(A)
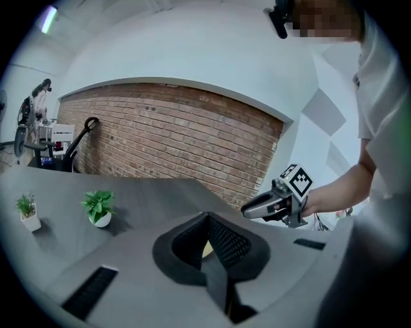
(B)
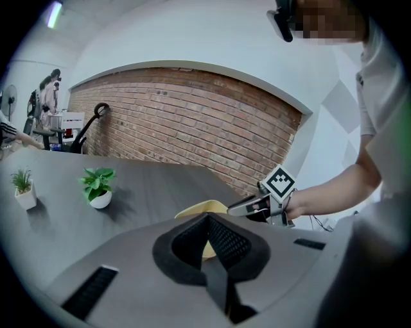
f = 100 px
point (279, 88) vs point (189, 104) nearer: point (279, 88)
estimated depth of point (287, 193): 17 cm
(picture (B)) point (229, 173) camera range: 73 cm
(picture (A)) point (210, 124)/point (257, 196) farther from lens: point (210, 124)
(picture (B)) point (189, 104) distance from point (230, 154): 49 cm
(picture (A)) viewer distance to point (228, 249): 7 cm
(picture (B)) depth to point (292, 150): 56 cm
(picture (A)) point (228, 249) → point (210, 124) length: 74 cm
